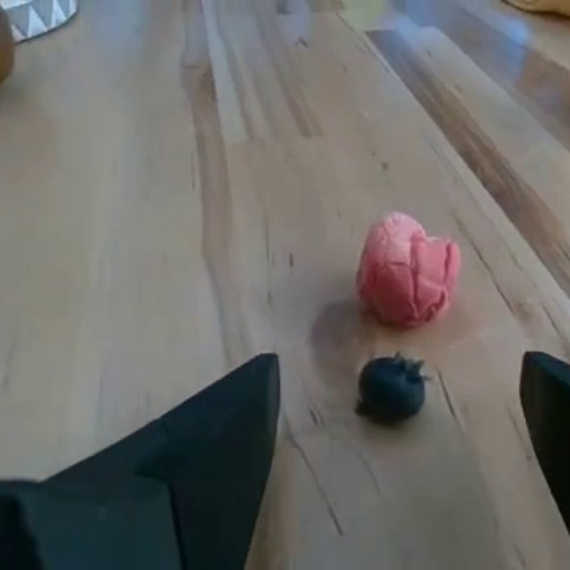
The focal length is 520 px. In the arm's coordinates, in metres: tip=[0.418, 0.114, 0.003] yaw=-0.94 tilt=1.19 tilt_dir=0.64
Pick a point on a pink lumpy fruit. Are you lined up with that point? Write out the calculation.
Pink lumpy fruit: pixel (407, 268)
Going straight down, the gripper lands at: (407, 401)
Error right in the picture ≈ 0.001 m
Error up in the picture ≈ 0.030 m
Picture right, in the arm's axes = (cos(yaw), sin(yaw)) = (cos(-0.94), sin(-0.94)) = (0.590, -0.808)
Picture up, in the arm's axes = (-sin(yaw), cos(yaw)) = (0.808, 0.590)
Move = error right * picture right + error up * picture up = 0.001 * (0.590, -0.808) + 0.030 * (0.808, 0.590) = (0.025, 0.017) m
Target = tip + move = (0.418, 0.114) + (0.025, 0.017) = (0.443, 0.131) m
Length of the move = sqrt(0.025^2 + 0.017^2) = 0.030 m
Lined up (within 0.02 m)? 0.030 >= 0.02, so no
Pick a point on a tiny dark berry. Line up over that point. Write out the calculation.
Tiny dark berry: pixel (393, 388)
Going straight down, the gripper lands at: (407, 401)
Error right in the picture ≈ -0.003 m
Error up in the picture ≈ 0.002 m
Picture right, in the arm's axes = (cos(yaw), sin(yaw)) = (cos(-0.94), sin(-0.94)) = (0.590, -0.808)
Picture up, in the arm's axes = (-sin(yaw), cos(yaw)) = (0.808, 0.590)
Move = error right * picture right + error up * picture up = -0.003 * (0.590, -0.808) + 0.002 * (0.808, 0.590) = (0.000, 0.004) m
Target = tip + move = (0.418, 0.114) + (0.000, 0.004) = (0.418, 0.118) m
Length of the move = sqrt(0.000^2 + 0.004^2) = 0.004 m
Lined up already (within 0.02 m)? 0.004 < 0.02, so yes
